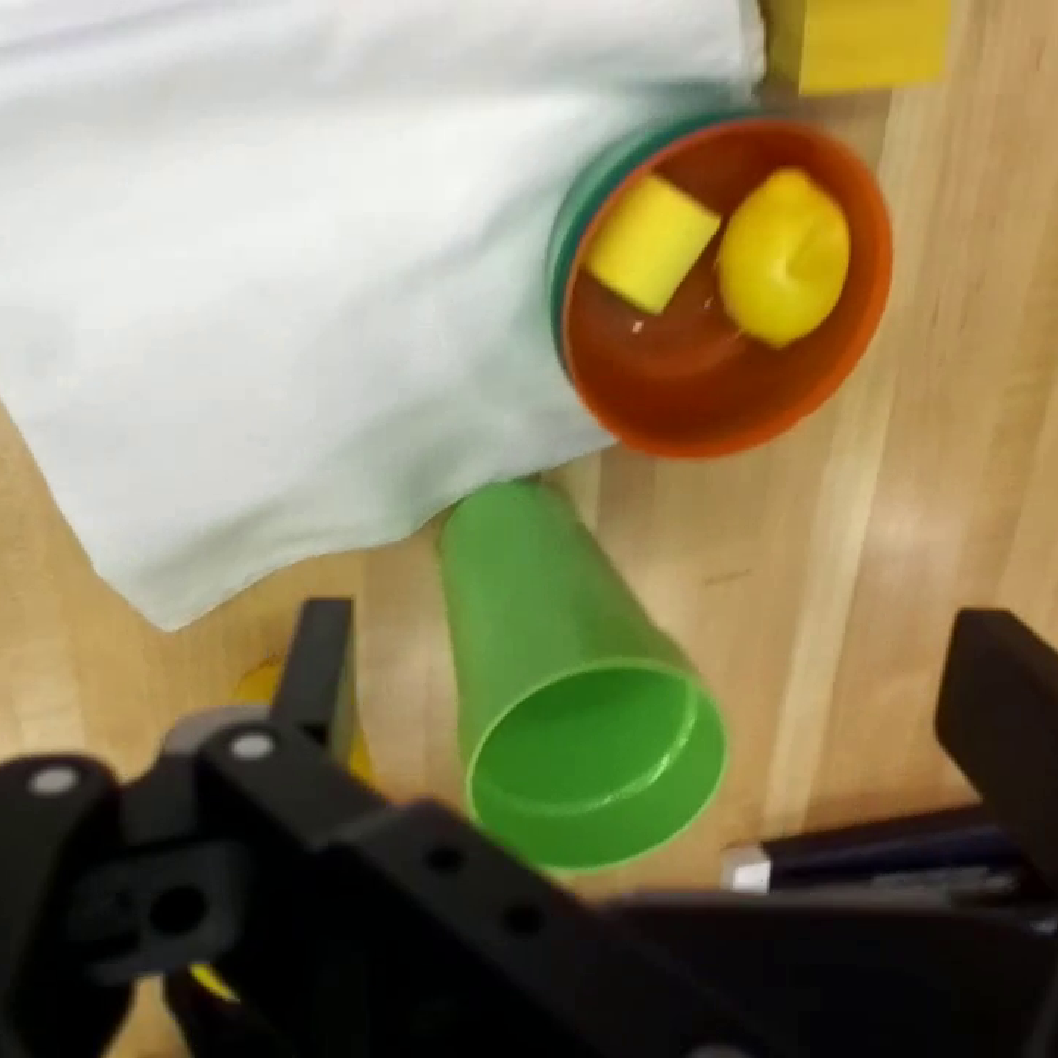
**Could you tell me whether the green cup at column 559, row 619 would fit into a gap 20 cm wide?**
yes

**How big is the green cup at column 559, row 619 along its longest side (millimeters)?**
153 mm

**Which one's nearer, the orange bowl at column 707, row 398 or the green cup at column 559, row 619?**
the green cup

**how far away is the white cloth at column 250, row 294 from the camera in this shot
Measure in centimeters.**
40.6 cm

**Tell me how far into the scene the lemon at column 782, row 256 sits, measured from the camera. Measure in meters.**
0.379 m

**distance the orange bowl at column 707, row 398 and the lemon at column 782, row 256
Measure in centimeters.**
7.1 cm

